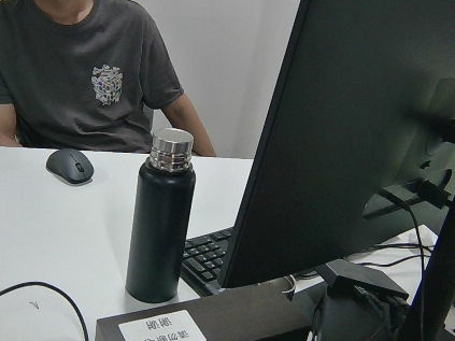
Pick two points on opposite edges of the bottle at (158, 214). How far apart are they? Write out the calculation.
Real size ≈ 6.6 cm
Edges: (135, 212), (188, 218)
Size in pixels = √((188 - 135)² + (218 - 212)²) = 53 px
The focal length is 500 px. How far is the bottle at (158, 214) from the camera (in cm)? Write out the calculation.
Distance = focal length · real size / size in pixels = 500 · 6.6 / 53 = 62.3 cm
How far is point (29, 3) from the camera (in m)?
1.161
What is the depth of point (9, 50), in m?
1.164
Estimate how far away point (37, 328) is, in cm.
58.5
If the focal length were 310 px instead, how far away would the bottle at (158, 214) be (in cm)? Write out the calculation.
Distance = focal length · real size / size in pixels = 310 · 6.6 / 53 = 38.6 cm
